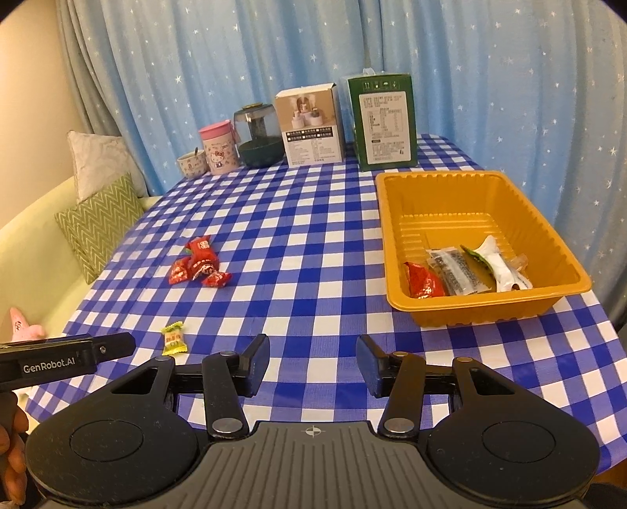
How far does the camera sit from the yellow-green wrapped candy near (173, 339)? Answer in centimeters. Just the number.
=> 30.8
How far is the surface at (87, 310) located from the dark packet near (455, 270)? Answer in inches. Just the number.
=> 21.9
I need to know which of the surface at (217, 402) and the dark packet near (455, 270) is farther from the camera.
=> dark packet near (455, 270)
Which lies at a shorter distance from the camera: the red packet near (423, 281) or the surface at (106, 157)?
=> red packet near (423, 281)
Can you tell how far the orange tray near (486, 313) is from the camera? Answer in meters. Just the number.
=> 0.246
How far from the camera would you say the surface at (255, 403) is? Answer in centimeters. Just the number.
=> 24.6
